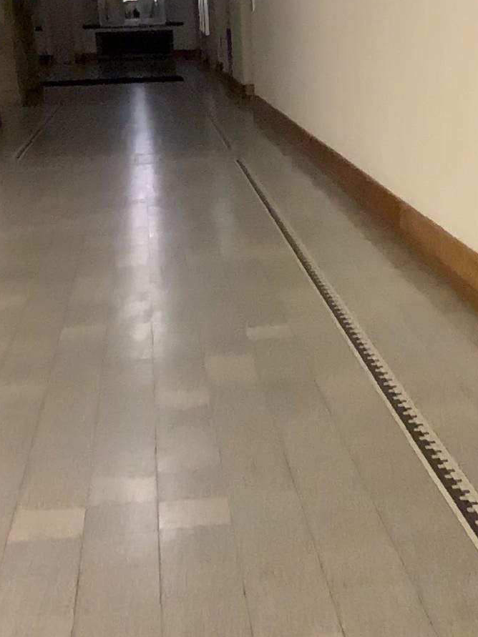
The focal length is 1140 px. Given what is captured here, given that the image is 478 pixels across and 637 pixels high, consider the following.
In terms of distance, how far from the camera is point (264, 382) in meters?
4.20

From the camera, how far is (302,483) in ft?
10.9

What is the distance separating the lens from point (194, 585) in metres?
2.75

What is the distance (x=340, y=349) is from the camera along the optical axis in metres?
4.51

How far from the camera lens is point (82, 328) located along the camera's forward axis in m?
4.98

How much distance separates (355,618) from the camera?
2556mm

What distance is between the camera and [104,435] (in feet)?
12.4

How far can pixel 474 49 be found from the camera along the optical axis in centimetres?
498
